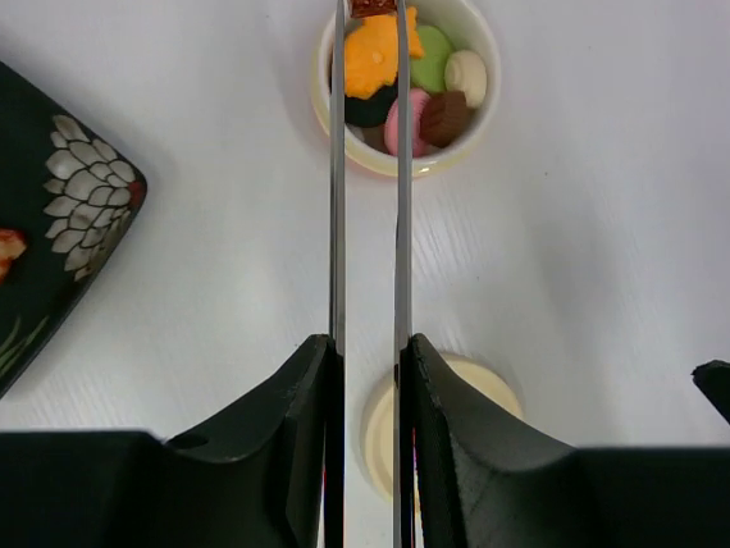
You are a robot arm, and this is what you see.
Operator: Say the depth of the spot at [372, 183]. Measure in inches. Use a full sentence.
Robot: The spot at [372, 183] is at a depth of 14 in.
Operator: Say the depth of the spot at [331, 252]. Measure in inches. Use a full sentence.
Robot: The z-distance from the camera to the spot at [331, 252] is 13 in.
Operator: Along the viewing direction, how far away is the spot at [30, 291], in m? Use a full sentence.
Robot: The spot at [30, 291] sits 0.30 m from the camera.
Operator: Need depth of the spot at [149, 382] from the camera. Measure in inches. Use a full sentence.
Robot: From the lens, the spot at [149, 382] is about 13 in away.
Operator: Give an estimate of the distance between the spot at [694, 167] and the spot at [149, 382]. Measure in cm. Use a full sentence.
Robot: distance from the spot at [694, 167] to the spot at [149, 382] is roughly 43 cm
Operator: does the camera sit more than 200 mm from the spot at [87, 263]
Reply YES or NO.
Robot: YES
